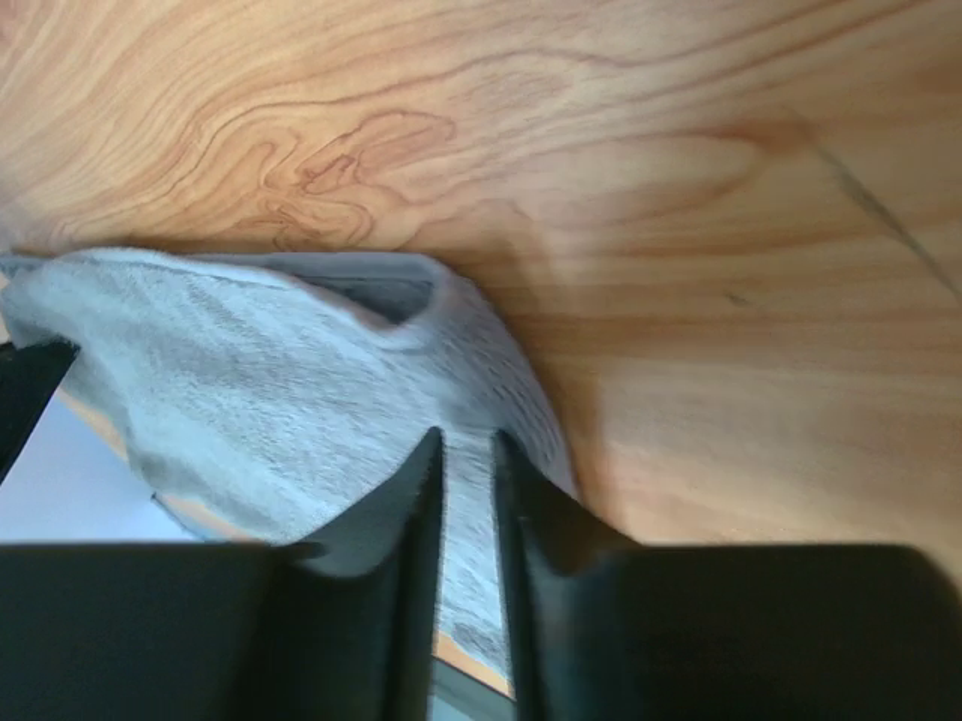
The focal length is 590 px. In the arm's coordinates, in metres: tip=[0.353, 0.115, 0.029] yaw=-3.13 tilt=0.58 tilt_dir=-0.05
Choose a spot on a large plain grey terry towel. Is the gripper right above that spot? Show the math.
Large plain grey terry towel: pixel (268, 383)
Spot straight below the gripper: (471, 436)
Error right in the image ≈ -0.088 m
Error up in the image ≈ -0.037 m (measured parallel to the ground, though from here the point appears above the landing spot)
Image right, in the arm's axes = (cos(yaw), sin(yaw)) = (cos(-3.13), sin(-3.13)) = (-1.000, -0.012)
Image up, in the arm's axes = (-sin(yaw), cos(yaw)) = (0.012, -1.000)
Move = error right × image right + error up × image up = -0.088 × (-1.000, -0.012) + (-0.037) × (0.012, -1.000) = (0.088, 0.038) m
Goal = tip + move = (0.353, 0.115) + (0.088, 0.038) = (0.441, 0.153) m
Distance to move = √(0.088² + 0.038²) = 0.096 m
Lined up (within 0.02 m)? 0.096 ≥ 0.02, so no
